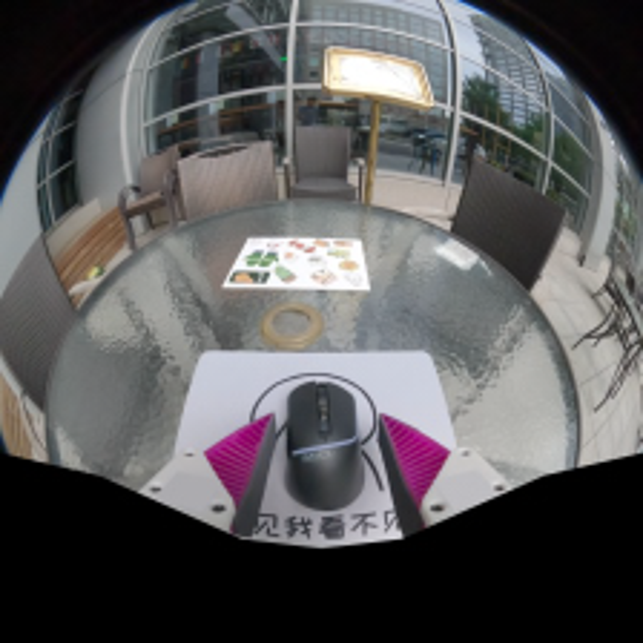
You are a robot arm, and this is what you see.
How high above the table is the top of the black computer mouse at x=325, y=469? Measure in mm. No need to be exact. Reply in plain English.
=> Measured up from the table, the highest point of the black computer mouse at x=325, y=469 is at 44 mm.
